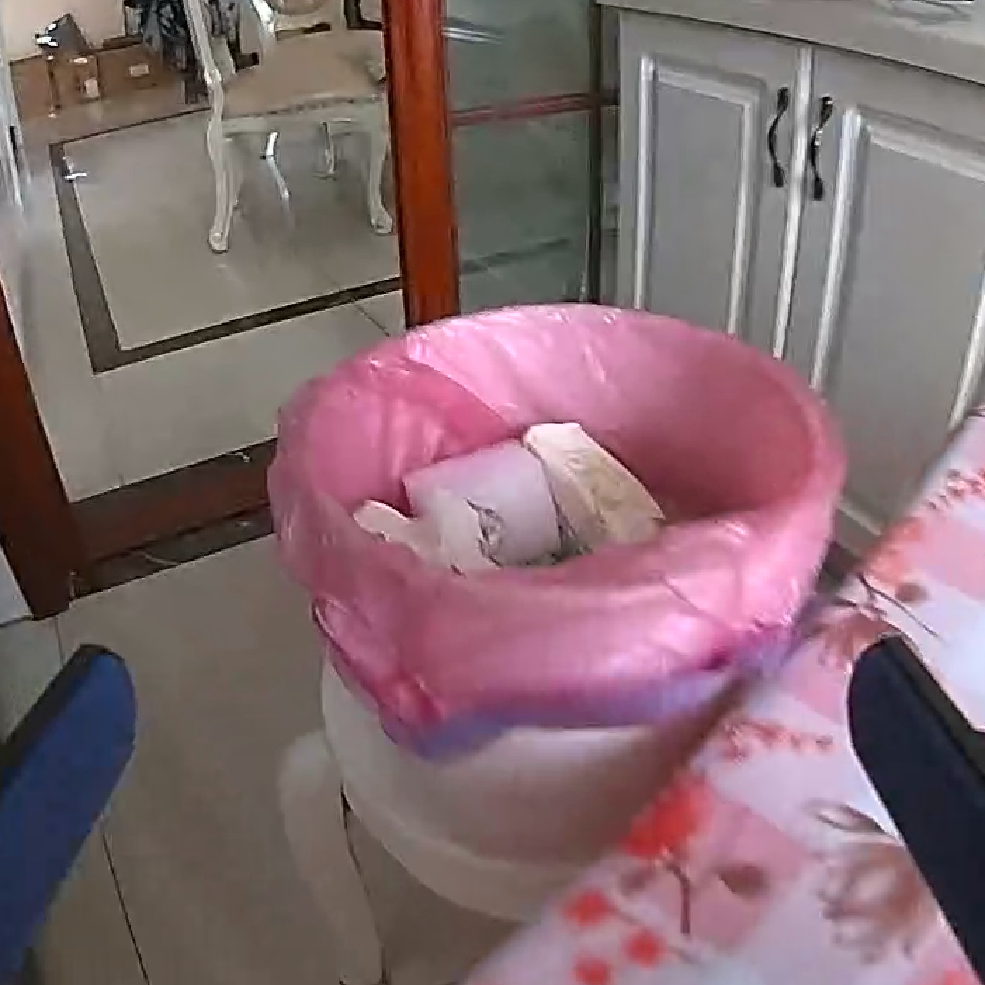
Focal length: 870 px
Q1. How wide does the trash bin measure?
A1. 234 mm

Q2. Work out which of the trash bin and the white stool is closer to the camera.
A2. The trash bin

